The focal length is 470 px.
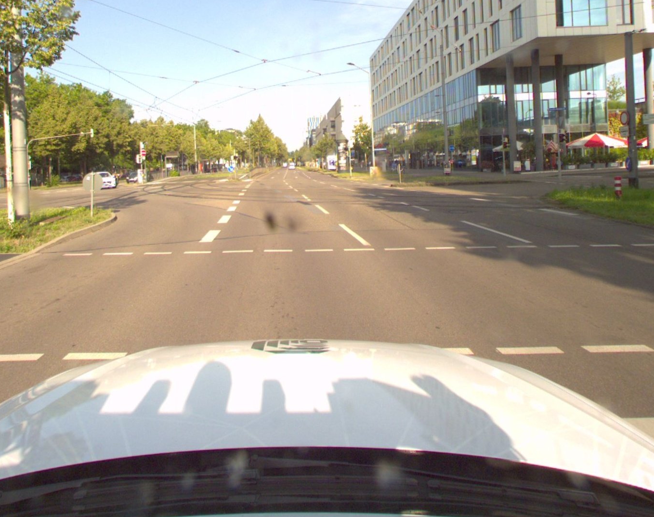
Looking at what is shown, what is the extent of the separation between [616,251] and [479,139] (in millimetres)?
43814

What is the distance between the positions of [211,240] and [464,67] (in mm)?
50165

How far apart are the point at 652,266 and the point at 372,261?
380cm

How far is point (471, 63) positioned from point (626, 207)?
41327 mm

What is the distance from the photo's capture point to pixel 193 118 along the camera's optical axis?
41.5 meters

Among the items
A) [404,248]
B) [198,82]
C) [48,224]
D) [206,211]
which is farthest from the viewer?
[198,82]

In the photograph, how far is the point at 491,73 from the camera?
4749 cm

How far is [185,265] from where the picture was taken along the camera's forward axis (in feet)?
22.9

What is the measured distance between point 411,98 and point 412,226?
67.3 m

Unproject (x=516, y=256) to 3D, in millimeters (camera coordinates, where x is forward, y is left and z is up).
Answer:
(7703, -2918, 87)

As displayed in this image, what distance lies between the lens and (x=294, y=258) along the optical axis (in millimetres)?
7506

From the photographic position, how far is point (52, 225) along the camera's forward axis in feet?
34.1

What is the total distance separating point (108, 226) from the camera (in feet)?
37.7

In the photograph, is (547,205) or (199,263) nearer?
(199,263)

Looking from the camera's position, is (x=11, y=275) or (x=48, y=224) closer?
(x=11, y=275)

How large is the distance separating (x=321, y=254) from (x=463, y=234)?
3.43m

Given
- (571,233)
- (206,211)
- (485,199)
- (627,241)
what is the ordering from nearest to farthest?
(627,241)
(571,233)
(206,211)
(485,199)

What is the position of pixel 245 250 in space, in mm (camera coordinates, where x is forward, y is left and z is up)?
(8206, 1434, 144)

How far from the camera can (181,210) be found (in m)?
15.4

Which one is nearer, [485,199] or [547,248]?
[547,248]

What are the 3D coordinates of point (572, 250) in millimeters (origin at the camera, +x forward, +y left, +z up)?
(8206, -3984, 188)

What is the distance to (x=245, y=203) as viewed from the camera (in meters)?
17.3

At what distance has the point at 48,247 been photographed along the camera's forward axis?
8.59 m
